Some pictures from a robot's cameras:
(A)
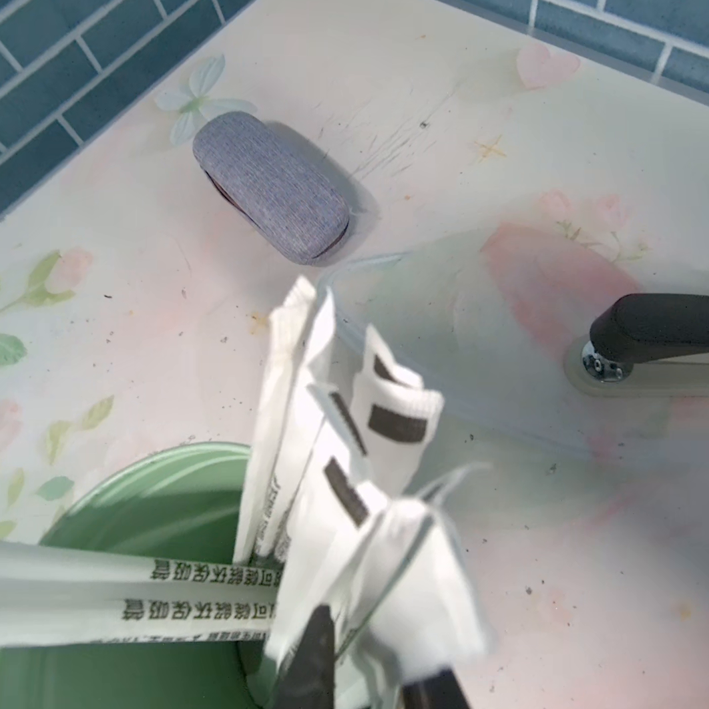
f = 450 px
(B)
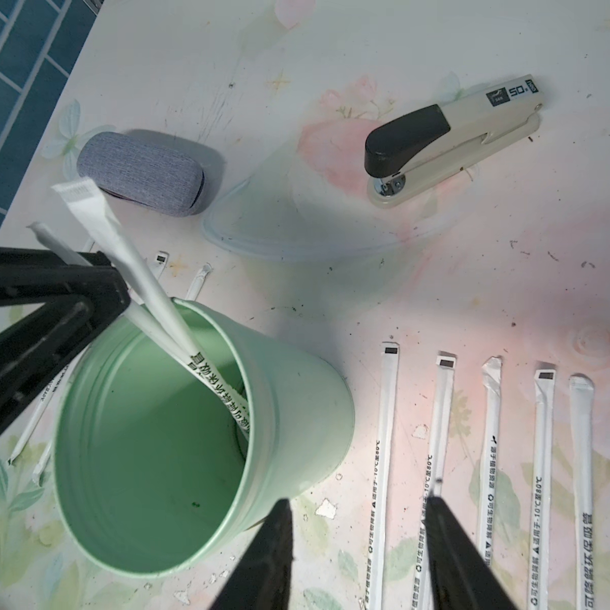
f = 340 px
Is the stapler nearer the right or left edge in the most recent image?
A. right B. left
A.
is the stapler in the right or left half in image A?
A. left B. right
B.
